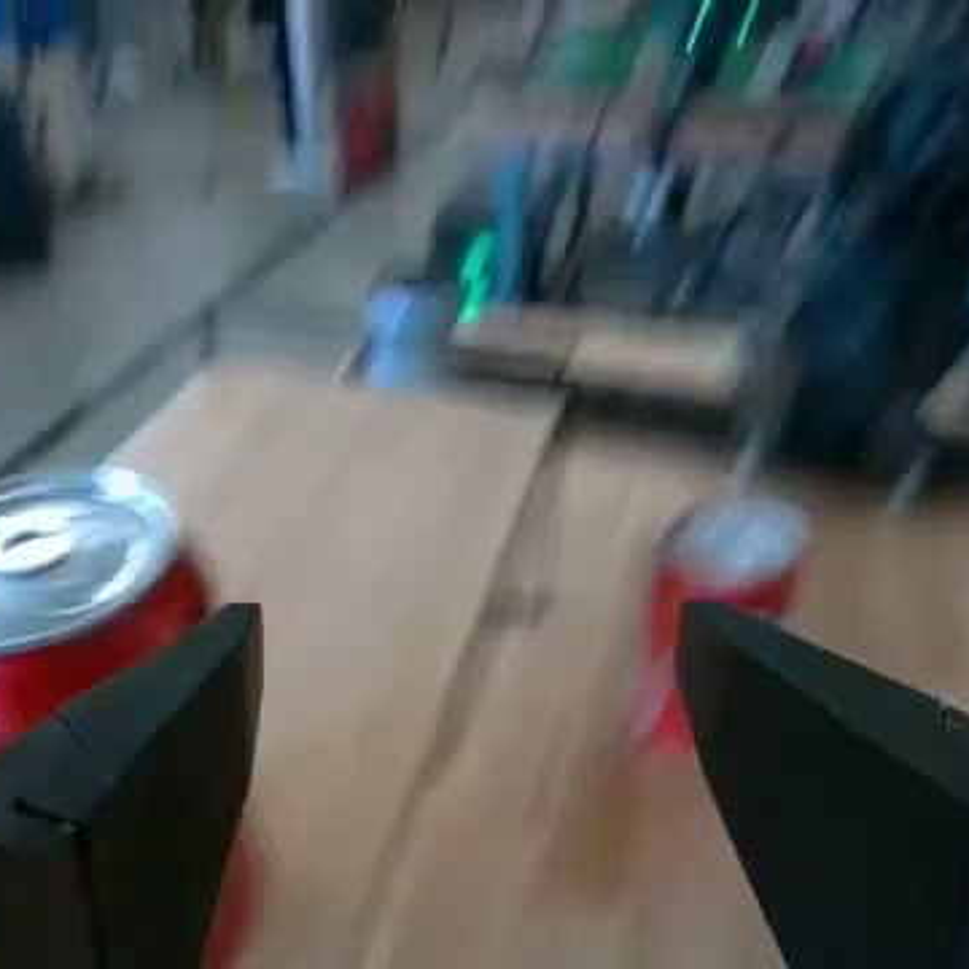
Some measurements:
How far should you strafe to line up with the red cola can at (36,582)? Approximately 8 centimeters left.
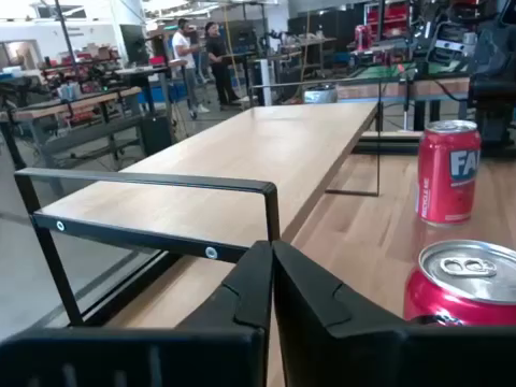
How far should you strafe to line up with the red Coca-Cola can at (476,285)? Approximately 10 centimeters right.
